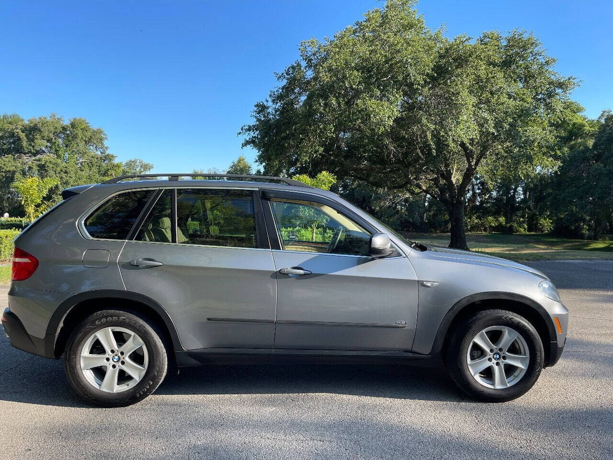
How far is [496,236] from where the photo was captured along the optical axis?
38156 millimetres

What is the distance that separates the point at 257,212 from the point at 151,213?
878mm

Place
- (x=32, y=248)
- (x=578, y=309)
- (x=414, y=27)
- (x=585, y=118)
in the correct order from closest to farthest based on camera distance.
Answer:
(x=32, y=248) → (x=578, y=309) → (x=414, y=27) → (x=585, y=118)

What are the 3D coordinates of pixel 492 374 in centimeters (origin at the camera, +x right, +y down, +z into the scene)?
(152, 119, 349)

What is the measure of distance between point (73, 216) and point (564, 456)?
3.89 m

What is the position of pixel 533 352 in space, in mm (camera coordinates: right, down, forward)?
(1819, 985, 3418)

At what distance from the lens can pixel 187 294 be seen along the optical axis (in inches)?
130

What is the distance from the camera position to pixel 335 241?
3543 millimetres

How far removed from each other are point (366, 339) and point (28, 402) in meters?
2.73

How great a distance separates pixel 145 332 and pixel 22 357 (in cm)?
213

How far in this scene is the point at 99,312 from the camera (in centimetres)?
331

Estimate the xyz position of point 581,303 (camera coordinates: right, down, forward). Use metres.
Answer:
(4.99, 1.33, 7.73)

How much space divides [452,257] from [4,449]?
3.45m

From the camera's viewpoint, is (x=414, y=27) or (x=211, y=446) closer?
(x=211, y=446)

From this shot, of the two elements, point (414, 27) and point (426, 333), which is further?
point (414, 27)

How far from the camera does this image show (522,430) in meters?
2.99

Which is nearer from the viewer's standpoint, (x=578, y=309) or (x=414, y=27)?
(x=578, y=309)

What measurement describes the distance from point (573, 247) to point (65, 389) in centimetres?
3353

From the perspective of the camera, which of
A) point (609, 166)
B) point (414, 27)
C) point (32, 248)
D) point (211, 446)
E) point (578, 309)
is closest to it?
point (211, 446)

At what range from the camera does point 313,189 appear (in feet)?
12.2

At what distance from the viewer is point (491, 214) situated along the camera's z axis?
4784cm

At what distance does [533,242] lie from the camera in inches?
1361

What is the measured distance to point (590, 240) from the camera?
36.0 meters
